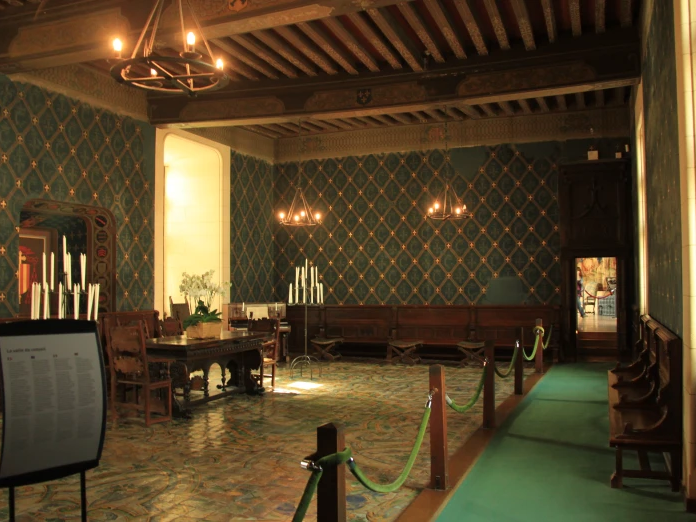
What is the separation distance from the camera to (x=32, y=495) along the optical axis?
4539mm

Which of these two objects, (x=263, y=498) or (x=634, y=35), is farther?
(x=634, y=35)

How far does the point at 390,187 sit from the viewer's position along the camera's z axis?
13525mm

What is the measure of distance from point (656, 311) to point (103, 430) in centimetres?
598

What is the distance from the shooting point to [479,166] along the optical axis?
12.8m

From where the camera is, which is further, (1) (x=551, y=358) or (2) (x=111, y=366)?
(1) (x=551, y=358)

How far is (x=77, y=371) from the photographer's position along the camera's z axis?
2902 millimetres

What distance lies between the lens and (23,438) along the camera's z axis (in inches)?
106

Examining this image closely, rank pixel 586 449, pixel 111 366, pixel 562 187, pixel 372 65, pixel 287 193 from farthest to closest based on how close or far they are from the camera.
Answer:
pixel 287 193 → pixel 562 187 → pixel 372 65 → pixel 111 366 → pixel 586 449

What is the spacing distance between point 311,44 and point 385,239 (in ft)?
17.8

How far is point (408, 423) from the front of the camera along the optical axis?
6.75 meters

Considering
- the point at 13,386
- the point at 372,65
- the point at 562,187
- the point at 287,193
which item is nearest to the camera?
the point at 13,386

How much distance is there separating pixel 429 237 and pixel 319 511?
10666 mm

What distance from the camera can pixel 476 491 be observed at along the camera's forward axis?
15.0 feet

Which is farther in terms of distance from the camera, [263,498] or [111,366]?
[111,366]

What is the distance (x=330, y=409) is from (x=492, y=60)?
5462 mm

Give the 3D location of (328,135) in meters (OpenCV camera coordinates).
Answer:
(-0.43, -2.80, 13.99)

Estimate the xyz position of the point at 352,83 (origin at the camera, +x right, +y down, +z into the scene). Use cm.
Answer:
(7, -283, 998)

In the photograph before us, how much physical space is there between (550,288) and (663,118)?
6.83 metres

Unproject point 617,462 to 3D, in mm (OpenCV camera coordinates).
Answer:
(2001, 1496, 4619)

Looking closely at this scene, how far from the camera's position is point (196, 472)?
200 inches

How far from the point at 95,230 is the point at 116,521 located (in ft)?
22.3

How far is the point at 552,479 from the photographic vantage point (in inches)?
190
